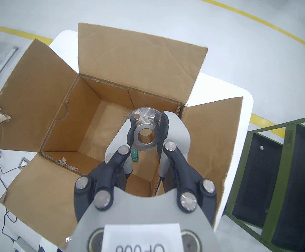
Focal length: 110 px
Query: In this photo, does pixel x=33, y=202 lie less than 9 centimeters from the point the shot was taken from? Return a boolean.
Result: false
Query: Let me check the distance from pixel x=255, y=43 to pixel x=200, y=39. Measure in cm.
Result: 71.6 centimeters
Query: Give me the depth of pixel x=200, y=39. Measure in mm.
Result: 1279 millimeters
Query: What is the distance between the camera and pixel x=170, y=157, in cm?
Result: 8.2 centimeters
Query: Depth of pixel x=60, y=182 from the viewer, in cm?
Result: 23.3 centimeters
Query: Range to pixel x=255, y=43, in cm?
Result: 125.9 centimeters
